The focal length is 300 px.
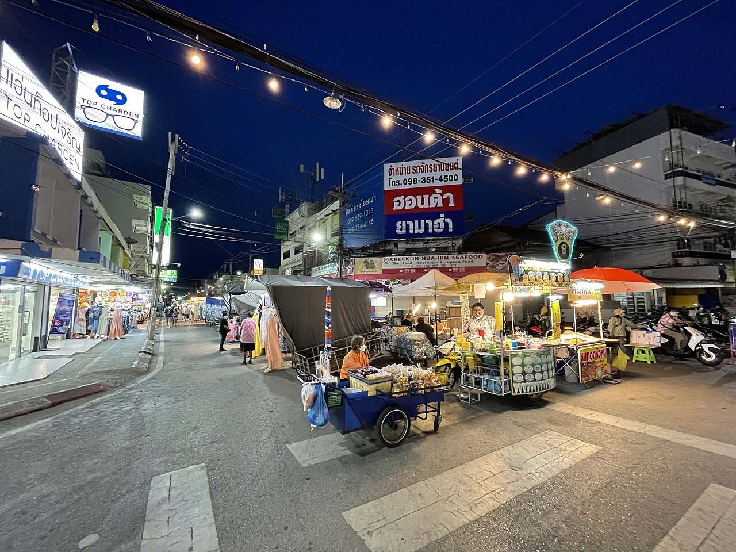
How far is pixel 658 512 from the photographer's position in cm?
311

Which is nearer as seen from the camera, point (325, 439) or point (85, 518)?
point (85, 518)

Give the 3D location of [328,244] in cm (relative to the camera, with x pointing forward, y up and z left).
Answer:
(2620, 272, 342)

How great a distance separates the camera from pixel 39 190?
9.06 metres

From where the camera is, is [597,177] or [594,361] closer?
[594,361]

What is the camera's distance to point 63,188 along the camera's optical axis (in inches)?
435

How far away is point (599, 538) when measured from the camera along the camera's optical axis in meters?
2.76

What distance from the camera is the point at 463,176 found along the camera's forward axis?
2080 cm

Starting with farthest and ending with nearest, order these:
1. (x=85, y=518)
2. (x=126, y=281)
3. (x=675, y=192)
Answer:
1. (x=675, y=192)
2. (x=126, y=281)
3. (x=85, y=518)

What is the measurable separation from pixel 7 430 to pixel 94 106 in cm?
1087

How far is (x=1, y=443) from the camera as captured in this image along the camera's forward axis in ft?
15.3

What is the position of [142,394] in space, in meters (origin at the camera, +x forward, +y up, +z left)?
(7.39, -2.90, 5.53)

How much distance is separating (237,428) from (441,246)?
692 inches

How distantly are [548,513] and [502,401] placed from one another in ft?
13.0

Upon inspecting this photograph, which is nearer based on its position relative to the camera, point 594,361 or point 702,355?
point 594,361

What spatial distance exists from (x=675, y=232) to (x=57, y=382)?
100 feet

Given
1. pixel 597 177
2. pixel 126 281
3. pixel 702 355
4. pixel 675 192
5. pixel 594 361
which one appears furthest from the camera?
pixel 597 177

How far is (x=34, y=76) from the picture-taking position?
30.9 ft

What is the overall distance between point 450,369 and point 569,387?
3265mm

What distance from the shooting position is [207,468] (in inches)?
156

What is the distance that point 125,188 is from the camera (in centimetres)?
2891

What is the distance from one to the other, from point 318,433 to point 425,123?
21.4 feet

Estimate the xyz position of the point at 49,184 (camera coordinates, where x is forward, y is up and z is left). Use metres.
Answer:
(10.09, 3.05, 10.68)
